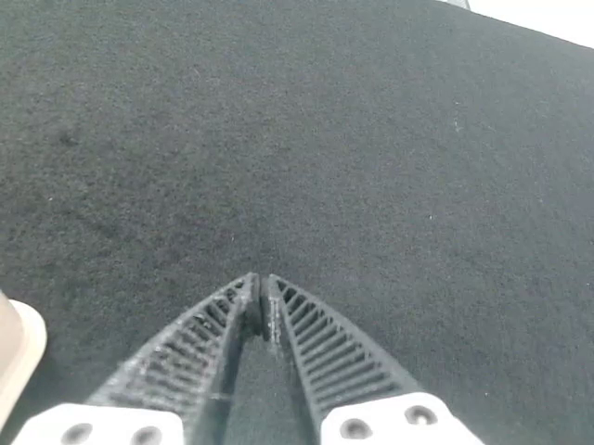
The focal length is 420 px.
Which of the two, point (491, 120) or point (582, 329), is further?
point (491, 120)

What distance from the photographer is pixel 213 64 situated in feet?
0.885

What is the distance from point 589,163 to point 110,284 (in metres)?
0.312

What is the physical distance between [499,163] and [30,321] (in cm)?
27.6

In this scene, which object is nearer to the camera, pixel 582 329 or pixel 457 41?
pixel 582 329

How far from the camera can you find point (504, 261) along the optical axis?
23.8 cm

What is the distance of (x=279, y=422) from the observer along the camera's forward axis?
17.6 centimetres

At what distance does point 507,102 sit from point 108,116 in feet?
0.895

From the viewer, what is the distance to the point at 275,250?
210 millimetres

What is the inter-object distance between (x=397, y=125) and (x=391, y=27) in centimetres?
10.3

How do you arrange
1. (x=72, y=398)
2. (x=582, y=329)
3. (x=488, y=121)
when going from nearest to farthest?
(x=72, y=398) < (x=582, y=329) < (x=488, y=121)

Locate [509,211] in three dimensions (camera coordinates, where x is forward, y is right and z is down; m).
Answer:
(0.257, 0.132, -0.003)

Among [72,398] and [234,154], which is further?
[234,154]

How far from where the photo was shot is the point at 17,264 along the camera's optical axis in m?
0.187

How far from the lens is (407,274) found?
0.219 meters

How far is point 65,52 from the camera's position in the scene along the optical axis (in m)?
0.252

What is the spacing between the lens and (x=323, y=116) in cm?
26.7

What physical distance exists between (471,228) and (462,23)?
0.202m

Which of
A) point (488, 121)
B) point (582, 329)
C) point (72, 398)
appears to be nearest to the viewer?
point (72, 398)

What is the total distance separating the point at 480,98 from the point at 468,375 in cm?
20.1

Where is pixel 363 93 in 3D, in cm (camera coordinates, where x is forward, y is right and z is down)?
(28.6, 4.8, -8.4)

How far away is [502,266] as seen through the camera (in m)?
0.236

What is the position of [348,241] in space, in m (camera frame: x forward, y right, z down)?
(0.221, 0.030, 0.013)
